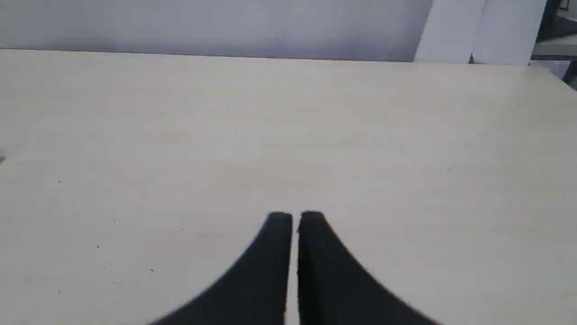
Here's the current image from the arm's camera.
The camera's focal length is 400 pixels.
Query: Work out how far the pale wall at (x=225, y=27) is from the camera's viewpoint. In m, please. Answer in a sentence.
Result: Measured from the camera, the pale wall at (x=225, y=27) is 0.688 m away.
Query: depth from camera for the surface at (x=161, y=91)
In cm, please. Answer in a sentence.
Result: The depth of the surface at (x=161, y=91) is 56.1 cm.
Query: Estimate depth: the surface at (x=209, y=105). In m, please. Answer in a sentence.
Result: The estimated depth of the surface at (x=209, y=105) from the camera is 0.537 m.
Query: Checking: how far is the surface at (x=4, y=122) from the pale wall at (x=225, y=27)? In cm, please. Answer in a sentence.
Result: The Euclidean distance from the surface at (x=4, y=122) to the pale wall at (x=225, y=27) measures 35.9 cm.
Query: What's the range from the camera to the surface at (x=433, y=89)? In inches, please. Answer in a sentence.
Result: Looking through the camera, the surface at (x=433, y=89) is about 24.7 in away.
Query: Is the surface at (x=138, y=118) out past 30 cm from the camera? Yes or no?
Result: Yes.
